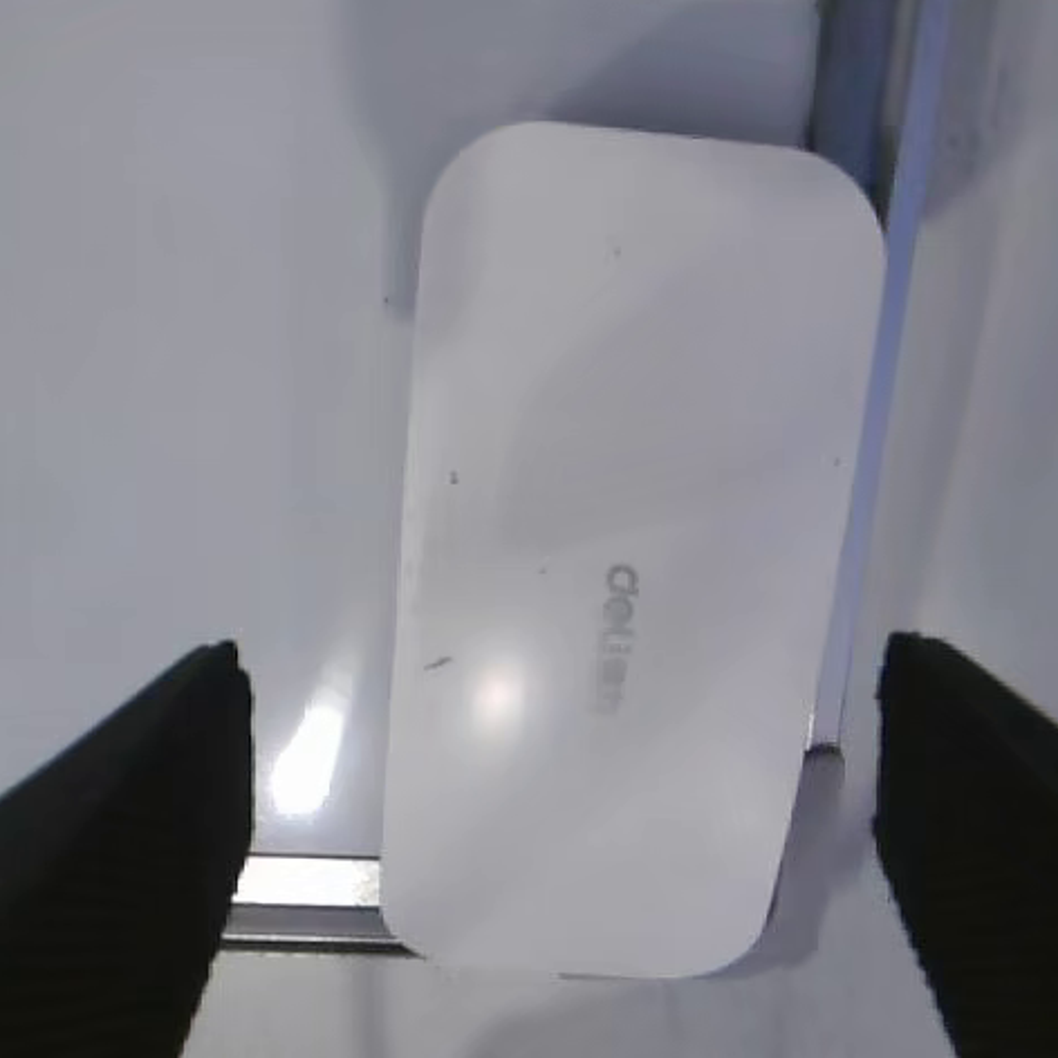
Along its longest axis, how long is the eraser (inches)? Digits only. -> 5.2
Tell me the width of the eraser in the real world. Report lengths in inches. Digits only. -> 2.4
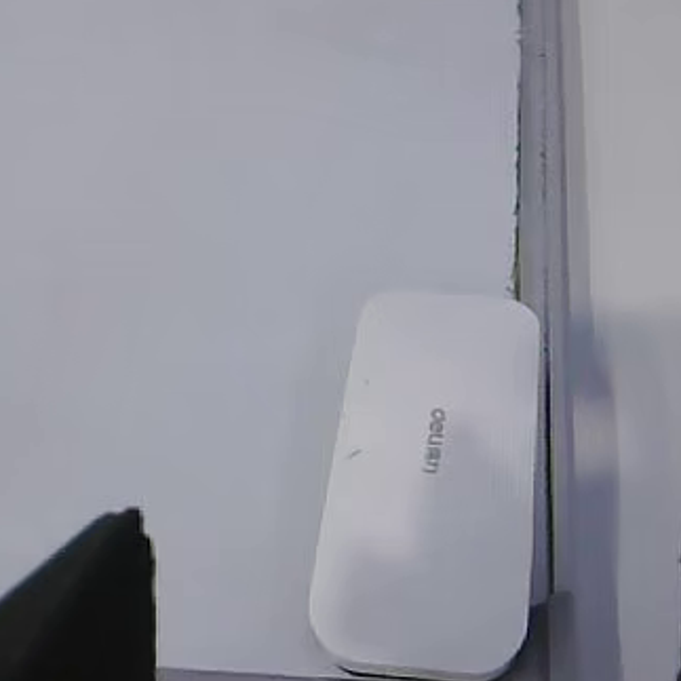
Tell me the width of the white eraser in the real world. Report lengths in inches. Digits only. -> 2.4
